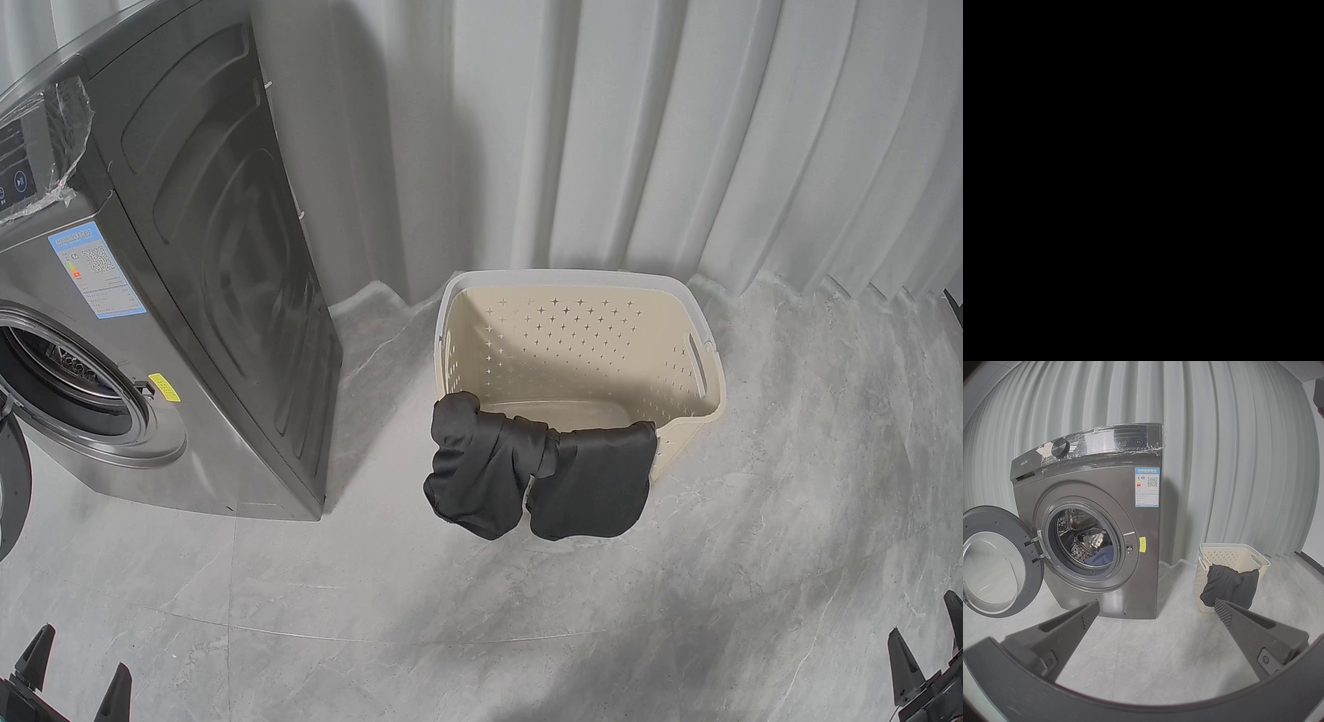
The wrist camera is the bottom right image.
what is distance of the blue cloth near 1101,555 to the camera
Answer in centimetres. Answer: 60cm
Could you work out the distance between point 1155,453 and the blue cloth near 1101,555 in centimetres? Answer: 51cm
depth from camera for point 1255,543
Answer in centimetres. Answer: 99cm
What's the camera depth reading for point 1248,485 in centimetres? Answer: 71cm
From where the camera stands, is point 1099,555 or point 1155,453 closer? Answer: point 1155,453
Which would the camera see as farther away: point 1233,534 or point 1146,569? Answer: point 1233,534
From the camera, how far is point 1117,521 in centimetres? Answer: 38cm
